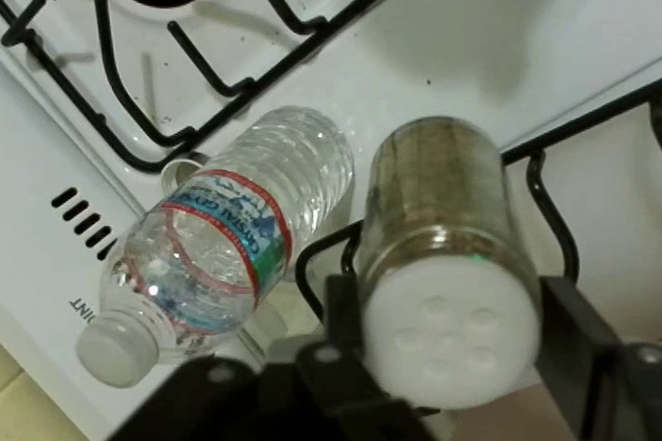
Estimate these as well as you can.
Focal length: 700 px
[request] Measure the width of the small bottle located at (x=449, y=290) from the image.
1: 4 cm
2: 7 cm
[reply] 1: 4 cm
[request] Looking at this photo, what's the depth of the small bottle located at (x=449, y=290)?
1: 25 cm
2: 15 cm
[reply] 2: 15 cm
